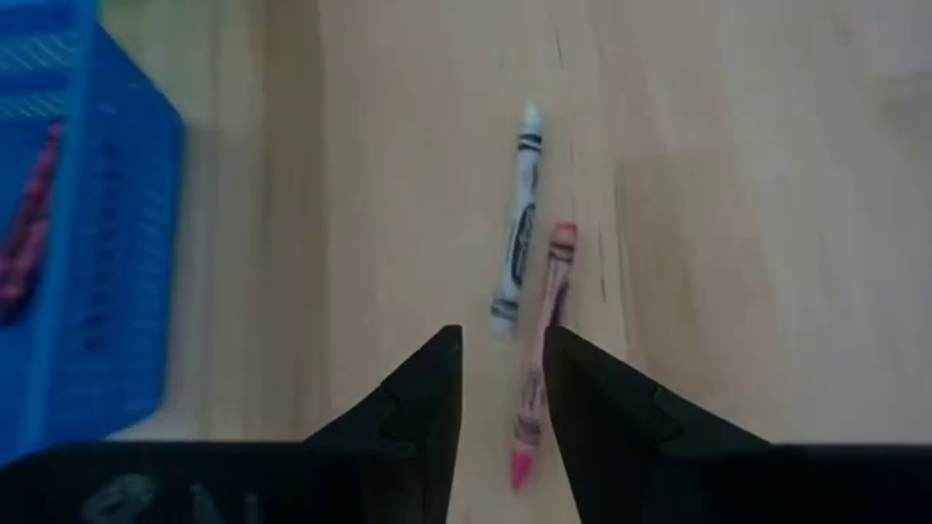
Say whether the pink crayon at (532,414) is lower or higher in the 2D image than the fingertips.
lower
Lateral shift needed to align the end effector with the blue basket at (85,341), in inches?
left by 5.0 inches
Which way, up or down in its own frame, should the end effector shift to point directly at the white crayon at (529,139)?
up
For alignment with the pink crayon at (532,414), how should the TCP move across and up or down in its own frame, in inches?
right by 0.4 inches and down by 1.8 inches
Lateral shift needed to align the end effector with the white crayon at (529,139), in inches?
right by 0.5 inches
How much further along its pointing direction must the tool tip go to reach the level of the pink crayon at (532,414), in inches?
1.4 inches
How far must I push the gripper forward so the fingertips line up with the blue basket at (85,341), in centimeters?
2.9 centimeters
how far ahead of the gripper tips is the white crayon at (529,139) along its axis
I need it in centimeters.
8.4 centimeters
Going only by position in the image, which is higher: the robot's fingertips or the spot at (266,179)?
the spot at (266,179)
